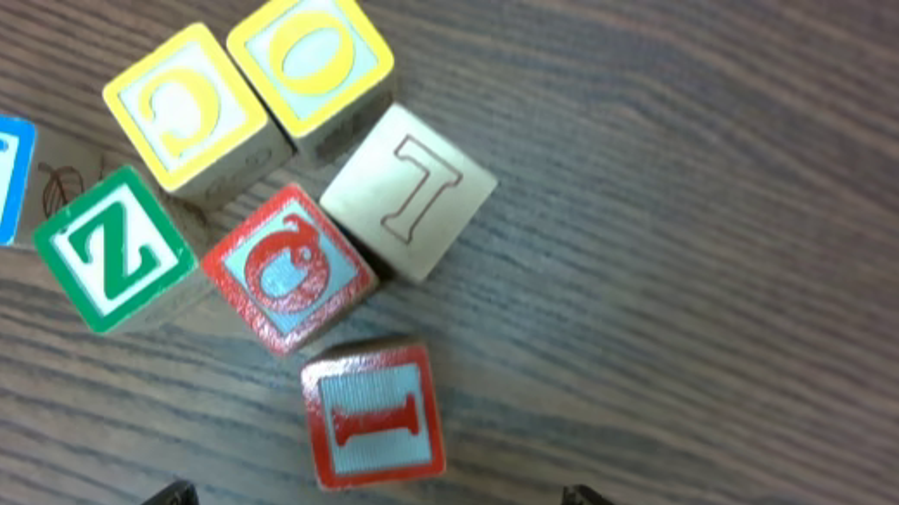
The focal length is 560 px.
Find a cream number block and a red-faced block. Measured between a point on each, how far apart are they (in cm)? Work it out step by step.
Cream number block: pixel (408, 191), depth ≈ 12.6 cm
Red-faced block: pixel (289, 274), depth ≈ 12.8 cm
Gap in the image plane ≈ 3.3 cm
Depth gap = 12.8 − 12.6 = 0.2 cm
Distance = √(gap in the image plane² + depth gap²) = √(3.3² + 0.2²) = 3.3 cm
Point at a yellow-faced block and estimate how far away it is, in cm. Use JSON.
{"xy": [308, 49], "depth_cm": 12.7}
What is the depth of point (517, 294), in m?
0.155
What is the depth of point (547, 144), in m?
0.154
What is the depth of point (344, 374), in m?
0.128
